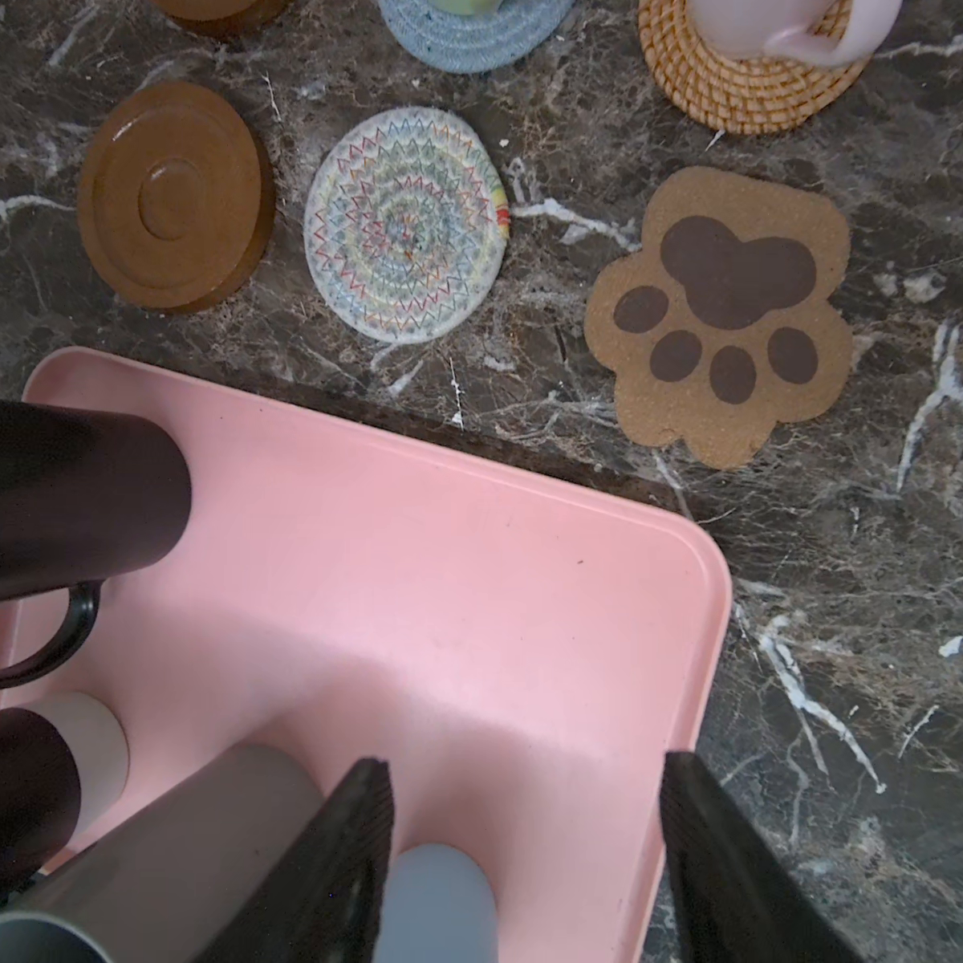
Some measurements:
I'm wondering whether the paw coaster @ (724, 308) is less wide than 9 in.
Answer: yes
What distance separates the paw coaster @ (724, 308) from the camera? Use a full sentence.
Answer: The camera is separated from the paw coaster @ (724, 308) by 243 mm.
